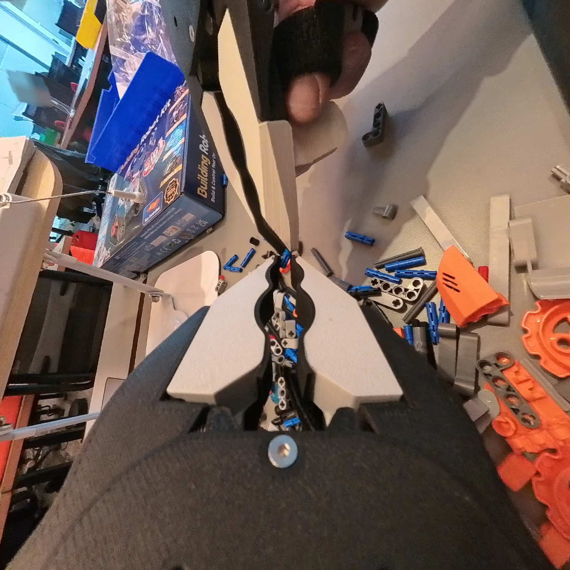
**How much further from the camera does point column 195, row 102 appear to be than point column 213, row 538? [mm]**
114

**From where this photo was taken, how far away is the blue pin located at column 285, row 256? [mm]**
141

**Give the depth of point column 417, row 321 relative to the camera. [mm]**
144

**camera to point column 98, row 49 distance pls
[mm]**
1651

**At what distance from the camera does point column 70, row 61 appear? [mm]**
2843

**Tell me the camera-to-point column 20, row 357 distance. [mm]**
938

